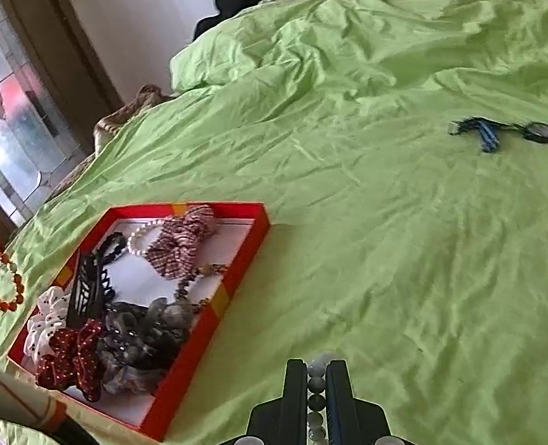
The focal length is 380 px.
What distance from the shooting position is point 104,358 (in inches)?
11.77

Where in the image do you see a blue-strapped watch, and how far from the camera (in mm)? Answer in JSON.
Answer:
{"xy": [534, 130], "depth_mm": 399}

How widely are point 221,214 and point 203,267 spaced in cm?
8.5

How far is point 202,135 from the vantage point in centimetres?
66.0

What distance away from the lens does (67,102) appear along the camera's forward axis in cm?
114.6

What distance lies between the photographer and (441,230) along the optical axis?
332 millimetres

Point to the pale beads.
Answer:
(318,396)

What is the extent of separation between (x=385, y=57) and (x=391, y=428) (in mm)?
532

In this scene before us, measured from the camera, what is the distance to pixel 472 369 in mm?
227

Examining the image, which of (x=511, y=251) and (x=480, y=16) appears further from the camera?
(x=480, y=16)

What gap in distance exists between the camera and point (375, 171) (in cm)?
43.4

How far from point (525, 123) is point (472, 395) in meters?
0.385

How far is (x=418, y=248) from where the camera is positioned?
32.6 centimetres

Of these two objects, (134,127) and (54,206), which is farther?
(134,127)

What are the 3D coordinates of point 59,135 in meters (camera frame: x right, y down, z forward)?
(-0.742, -0.321, 1.141)

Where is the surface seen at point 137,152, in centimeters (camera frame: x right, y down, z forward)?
(-27.2, -14.4, 71.4)

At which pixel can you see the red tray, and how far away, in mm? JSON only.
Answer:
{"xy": [209, 324], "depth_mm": 327}

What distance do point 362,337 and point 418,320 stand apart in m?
0.047

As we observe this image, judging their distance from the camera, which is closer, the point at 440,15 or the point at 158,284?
the point at 158,284

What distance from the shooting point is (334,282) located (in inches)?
13.03
